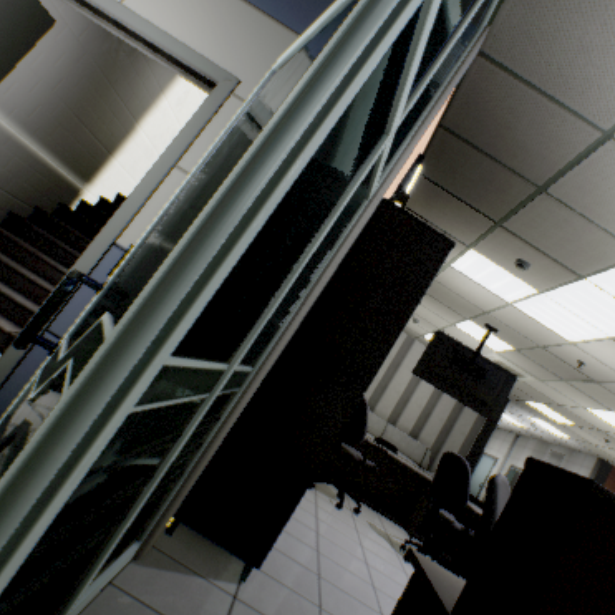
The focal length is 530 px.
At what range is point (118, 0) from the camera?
9.63 ft

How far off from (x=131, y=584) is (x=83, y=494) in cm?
142

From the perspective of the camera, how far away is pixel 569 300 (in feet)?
18.5

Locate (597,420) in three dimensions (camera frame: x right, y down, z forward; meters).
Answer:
(5.76, 2.22, 9.91)

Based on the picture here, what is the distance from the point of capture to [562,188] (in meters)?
3.81

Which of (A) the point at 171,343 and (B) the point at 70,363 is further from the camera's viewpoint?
(B) the point at 70,363

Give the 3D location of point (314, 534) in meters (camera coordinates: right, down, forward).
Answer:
(0.09, 1.87, 4.58)

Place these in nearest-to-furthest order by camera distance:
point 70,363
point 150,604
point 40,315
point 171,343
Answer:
1. point 171,343
2. point 70,363
3. point 40,315
4. point 150,604

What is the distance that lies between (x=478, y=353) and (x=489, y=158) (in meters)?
4.64

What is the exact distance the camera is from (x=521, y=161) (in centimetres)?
384

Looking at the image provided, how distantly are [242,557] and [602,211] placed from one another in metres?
3.39

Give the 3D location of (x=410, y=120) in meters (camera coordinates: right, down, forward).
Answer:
(0.52, -0.93, 2.52)

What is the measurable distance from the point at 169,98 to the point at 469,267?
4431 millimetres

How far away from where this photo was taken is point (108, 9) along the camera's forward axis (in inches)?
114

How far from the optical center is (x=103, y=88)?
19.0 ft

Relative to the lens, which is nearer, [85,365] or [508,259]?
[85,365]

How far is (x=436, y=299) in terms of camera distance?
29.5 feet

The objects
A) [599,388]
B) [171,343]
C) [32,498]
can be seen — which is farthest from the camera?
[599,388]

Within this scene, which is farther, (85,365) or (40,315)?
(40,315)

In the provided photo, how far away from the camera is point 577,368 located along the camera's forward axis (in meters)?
7.69

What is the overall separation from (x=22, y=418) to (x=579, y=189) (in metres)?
3.74

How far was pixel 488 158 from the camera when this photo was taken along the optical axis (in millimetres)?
4086

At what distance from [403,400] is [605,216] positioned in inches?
408
